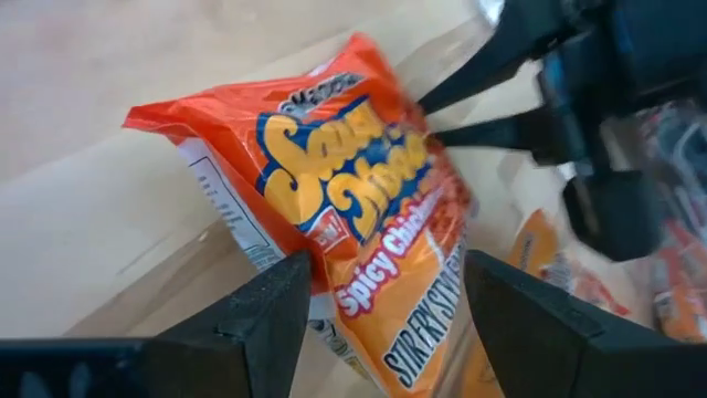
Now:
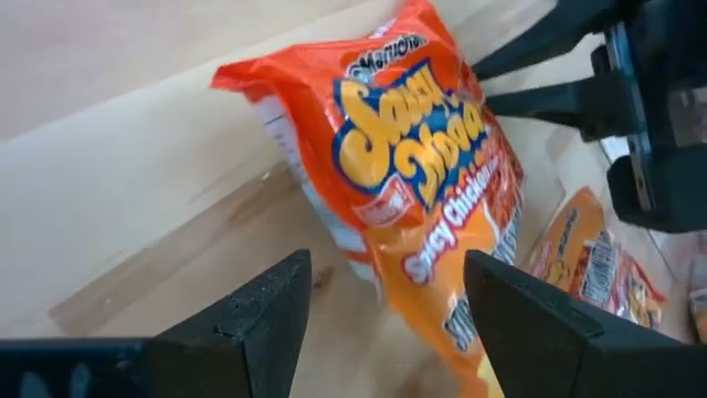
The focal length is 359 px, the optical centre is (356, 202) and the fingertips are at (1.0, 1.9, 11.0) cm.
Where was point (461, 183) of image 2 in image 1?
[404, 213]
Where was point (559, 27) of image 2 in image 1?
[499, 54]
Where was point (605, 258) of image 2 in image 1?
[561, 280]
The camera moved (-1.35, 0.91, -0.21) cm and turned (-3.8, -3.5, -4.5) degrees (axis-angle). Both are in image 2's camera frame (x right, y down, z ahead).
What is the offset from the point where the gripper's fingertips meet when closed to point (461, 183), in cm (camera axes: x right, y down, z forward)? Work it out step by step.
Same point in image 1: (404, 213)
Lens distortion: small
With the camera's turn undone = (404, 213) rotated by (3.8, 3.5, 4.5) degrees = (426, 194)
Shift in x = 426 - 461 = -35 px
Pixels from centre = 426 - 356 = 70 px
Depth = (focal length · move right - pixels from centre · move ahead) / shift = (359 · (-1.35) - 70 · (-0.21)) / (-35) = (-484.65 - (-14.7)) / (-35) = -469.95 / (-35) = 13.4 cm
Right of the camera = (x - centre x) · depth / focal length = (461 - 356) · 13.4 / 359 = 3.9 cm
Down from the camera = (y - centre y) · depth / focal length = (183 - 202) · 13.4 / 359 = -0.7 cm
Offset = (right, down, depth) - fingertips = (3.9, -0.7, 13.4) - (1.0, 1.9, 11.0) = (2.9, -2.6, 2.4) cm
Between the fingers? no
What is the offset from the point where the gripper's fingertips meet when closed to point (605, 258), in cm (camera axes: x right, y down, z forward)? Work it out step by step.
Same point in image 1: (561, 280)
Lens distortion: small
With the camera's turn undone = (561, 280) rotated by (3.8, 3.5, 4.5) degrees = (582, 275)
Shift in x = 582 - 605 = -23 px
Pixels from centre = 582 - 356 = 226 px
Depth = (focal length · move right - pixels from centre · move ahead) / shift = (359 · (-1.35) - 226 · (-0.21)) / (-23) = (-484.65 - (-47.46)) / (-23) = -437.19 / (-23) = 19.0 cm
Right of the camera ≈ 13.4 cm
Down from the camera ≈ 3.0 cm
Offset = (right, down, depth) - fingertips = (13.4, 3.0, 19.0) - (1.0, 1.9, 11.0) = (12.4, 1.1, 8.0) cm
Between the fingers? no
